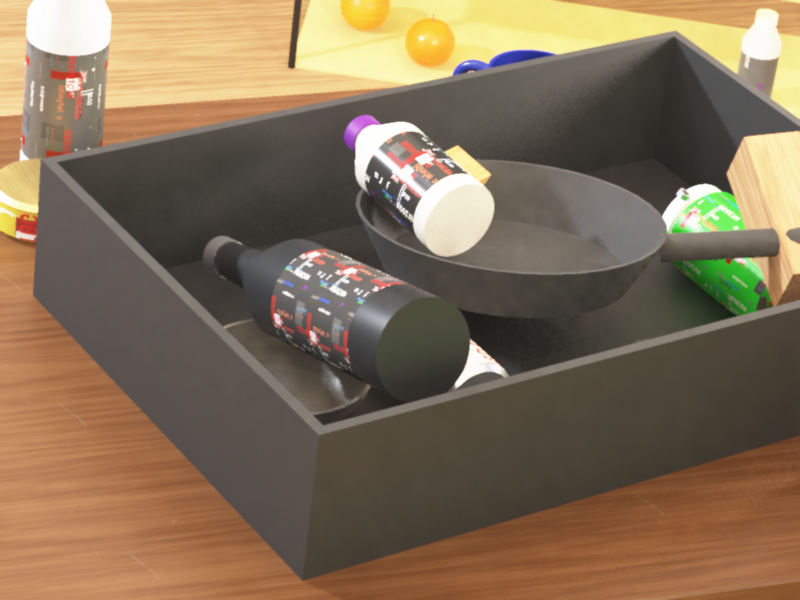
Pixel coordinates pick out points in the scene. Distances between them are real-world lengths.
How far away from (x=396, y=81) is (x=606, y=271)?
1993mm

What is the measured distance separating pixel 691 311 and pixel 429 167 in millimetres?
268

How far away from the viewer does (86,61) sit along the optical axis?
8.331ft

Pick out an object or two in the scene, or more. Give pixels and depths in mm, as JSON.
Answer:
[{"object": "pan", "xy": [552, 245], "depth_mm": 2500}, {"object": "bottle", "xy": [420, 185], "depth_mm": 2386}]

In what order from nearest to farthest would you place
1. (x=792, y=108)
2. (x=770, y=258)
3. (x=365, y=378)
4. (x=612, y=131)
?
(x=365, y=378)
(x=770, y=258)
(x=612, y=131)
(x=792, y=108)

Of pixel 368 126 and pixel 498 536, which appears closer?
pixel 498 536

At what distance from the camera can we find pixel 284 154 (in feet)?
8.21

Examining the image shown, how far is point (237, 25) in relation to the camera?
441.5cm

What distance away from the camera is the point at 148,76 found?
425.7 cm

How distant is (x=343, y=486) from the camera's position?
214.3 cm

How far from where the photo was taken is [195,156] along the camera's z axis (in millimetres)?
2451

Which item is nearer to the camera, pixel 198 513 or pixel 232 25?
pixel 198 513

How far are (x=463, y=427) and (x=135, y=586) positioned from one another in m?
0.25

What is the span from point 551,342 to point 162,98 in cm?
182.5

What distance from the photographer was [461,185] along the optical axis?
237.5cm

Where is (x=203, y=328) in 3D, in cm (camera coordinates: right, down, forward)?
(-13.7, 2.0, 221.4)

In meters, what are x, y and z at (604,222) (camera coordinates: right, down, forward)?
(0.161, -0.061, 2.512)

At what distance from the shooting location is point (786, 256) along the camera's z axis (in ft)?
7.87
